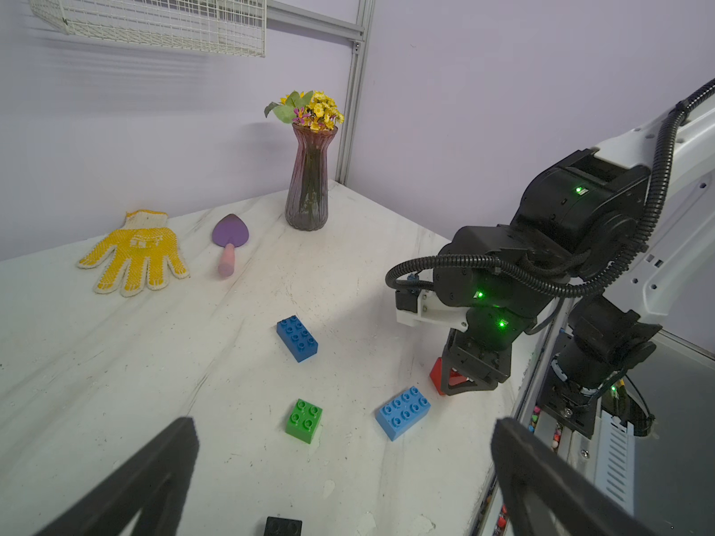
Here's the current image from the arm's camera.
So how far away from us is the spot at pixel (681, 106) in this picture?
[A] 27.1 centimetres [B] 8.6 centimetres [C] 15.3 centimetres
[A] 27.1 centimetres
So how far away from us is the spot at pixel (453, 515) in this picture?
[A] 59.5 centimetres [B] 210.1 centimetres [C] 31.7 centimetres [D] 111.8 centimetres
[C] 31.7 centimetres
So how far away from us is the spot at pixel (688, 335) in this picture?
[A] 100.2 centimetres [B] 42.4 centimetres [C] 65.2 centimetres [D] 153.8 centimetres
[C] 65.2 centimetres
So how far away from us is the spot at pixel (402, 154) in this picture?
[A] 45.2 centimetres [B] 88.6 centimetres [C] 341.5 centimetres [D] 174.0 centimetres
[B] 88.6 centimetres
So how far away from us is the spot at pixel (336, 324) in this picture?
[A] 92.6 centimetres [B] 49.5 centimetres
[B] 49.5 centimetres
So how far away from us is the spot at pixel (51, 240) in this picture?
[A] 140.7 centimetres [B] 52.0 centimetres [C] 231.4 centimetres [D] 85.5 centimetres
[B] 52.0 centimetres
